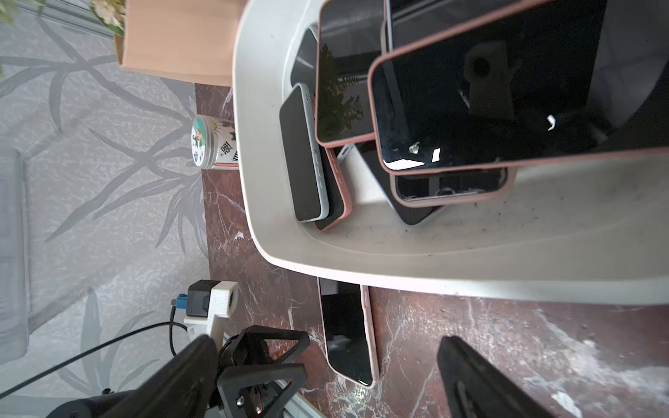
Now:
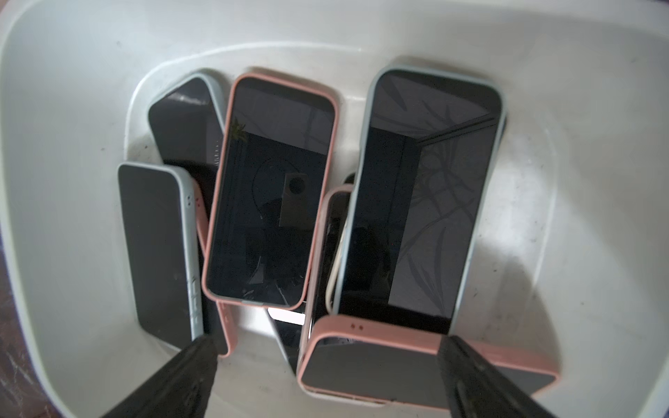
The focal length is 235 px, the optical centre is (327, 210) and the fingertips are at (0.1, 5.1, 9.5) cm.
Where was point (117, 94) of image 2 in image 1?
[276, 72]
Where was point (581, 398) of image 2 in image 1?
out of view
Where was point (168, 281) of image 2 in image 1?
[303, 162]
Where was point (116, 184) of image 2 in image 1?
[278, 121]
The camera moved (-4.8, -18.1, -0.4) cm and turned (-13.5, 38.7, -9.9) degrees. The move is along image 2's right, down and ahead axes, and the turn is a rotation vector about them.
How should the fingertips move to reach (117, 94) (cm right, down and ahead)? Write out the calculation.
In image 1: (276, 72)
Lens distortion: small
With the camera's turn undone = (276, 72) rotated by (13.5, -38.7, 9.9) degrees = (46, -172)
Parallax in y = -172 - 94 = -266 px
Pixels from centre = -172 - 210 = -382 px
Depth = (focal length * move down - pixels from centre * move ahead) / parallax = (235 * (-18.1) - (-382) * (-0.4)) / (-266) = (-4253.5 - 152.8) / (-266) = -4406.3 / (-266) = 16.6 cm
Right of the camera ≈ -14.9 cm
Down from the camera ≈ -7.6 cm
From the fingertips = (right, down, depth) - fingertips = (-14.9, -7.6, 16.6) - (0.1, 5.1, 9.5) = (-15.0, -12.7, 7.1) cm
If I closed now, would that point be between the fingertips? no
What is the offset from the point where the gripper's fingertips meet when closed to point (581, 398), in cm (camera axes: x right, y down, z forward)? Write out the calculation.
In image 1: out of view, so can't triangulate
Depth ≈ 12.7 cm
Right of the camera ≈ 13.8 cm
Down from the camera ≈ 9.5 cm
From the fingertips = (right, down, depth) - fingertips = (13.8, 9.5, 12.7) - (0.1, 5.1, 9.5) = (13.7, 4.4, 3.2) cm
If I closed now, would that point be between the fingertips? no
